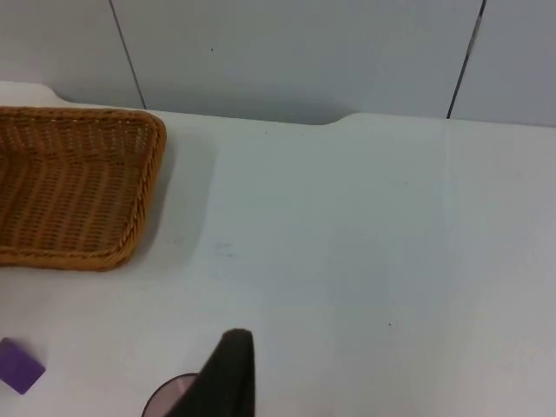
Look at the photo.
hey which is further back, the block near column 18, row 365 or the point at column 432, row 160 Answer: The point at column 432, row 160.
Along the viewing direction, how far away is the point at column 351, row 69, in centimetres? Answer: ~63.5 centimetres.
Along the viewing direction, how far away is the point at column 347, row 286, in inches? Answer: ~21.1 inches.
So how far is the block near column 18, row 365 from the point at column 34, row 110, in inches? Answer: ~11.5 inches.
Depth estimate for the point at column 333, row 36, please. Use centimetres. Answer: ~59.9 centimetres.
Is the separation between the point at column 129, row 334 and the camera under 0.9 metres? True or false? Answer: True.
